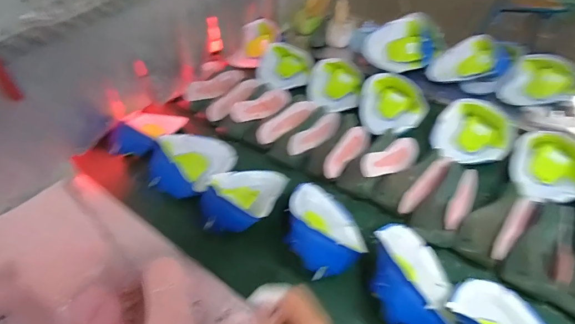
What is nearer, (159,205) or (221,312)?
(221,312)

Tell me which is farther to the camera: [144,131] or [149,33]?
[144,131]

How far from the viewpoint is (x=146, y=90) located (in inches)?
34.36

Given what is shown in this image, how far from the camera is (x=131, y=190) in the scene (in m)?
0.828

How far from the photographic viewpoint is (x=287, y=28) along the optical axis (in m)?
1.253

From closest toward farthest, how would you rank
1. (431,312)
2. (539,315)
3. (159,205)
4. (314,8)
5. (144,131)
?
(431,312) → (539,315) → (159,205) → (144,131) → (314,8)

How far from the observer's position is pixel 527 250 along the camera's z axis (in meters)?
0.678

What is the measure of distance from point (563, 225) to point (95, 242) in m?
0.896

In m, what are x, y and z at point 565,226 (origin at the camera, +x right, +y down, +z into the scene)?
(0.541, 0.125, 0.700)

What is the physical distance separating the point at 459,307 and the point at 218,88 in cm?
81.2

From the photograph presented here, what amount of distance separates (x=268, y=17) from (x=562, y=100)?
90.9cm

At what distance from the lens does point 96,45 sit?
2.320ft

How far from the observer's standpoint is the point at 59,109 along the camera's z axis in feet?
2.266

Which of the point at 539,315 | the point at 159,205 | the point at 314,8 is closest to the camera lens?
the point at 539,315

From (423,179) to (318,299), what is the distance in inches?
13.16

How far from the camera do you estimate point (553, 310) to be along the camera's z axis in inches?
25.16

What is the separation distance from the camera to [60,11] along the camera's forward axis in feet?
1.994

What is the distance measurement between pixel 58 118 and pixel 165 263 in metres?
0.408

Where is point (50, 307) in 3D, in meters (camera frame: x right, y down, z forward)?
(-0.398, 0.243, 0.572)

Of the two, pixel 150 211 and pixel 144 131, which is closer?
pixel 150 211

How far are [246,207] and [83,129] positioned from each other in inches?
16.48

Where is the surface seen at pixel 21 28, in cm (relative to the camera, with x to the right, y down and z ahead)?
(-45.7, -22.9, 56.6)

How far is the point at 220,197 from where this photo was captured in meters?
0.691
